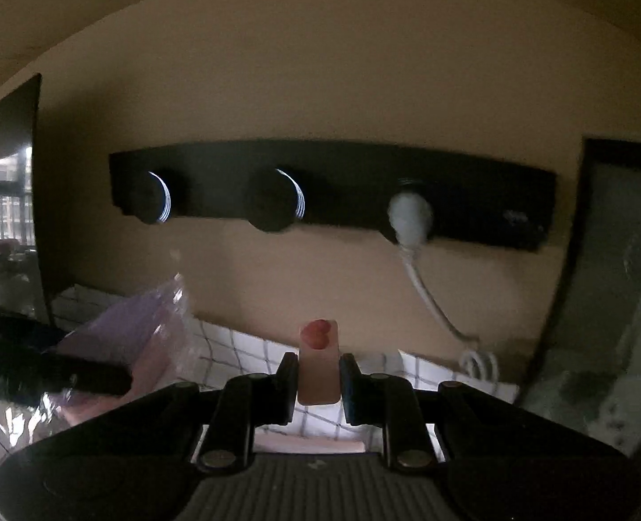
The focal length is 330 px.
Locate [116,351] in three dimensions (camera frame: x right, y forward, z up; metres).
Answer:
(-0.130, 0.179, -0.055)

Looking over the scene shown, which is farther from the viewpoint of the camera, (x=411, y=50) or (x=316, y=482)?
(x=411, y=50)

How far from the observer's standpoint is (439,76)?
0.26 m

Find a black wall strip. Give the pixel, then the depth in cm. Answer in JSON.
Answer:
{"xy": [335, 191], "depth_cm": 31.3}

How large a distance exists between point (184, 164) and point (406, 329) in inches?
11.92

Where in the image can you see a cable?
(411, 268)

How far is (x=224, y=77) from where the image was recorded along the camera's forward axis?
0.31 metres

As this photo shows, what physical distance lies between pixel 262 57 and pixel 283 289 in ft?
0.82

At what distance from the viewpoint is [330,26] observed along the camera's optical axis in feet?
0.88

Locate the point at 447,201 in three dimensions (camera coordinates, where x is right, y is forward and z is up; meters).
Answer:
(0.116, 0.291, 0.056)

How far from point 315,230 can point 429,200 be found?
0.383 feet

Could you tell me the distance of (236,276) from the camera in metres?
0.38

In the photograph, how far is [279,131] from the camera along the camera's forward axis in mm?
311

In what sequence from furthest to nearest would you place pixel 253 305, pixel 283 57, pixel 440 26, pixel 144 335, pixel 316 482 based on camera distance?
pixel 253 305
pixel 283 57
pixel 440 26
pixel 144 335
pixel 316 482

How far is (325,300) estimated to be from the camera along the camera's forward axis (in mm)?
361

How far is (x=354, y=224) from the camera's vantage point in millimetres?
320

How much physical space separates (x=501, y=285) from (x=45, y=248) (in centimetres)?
69.1

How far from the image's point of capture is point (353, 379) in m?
0.10

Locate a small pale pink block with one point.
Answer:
(319, 365)

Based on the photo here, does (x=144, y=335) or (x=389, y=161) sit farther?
(x=389, y=161)
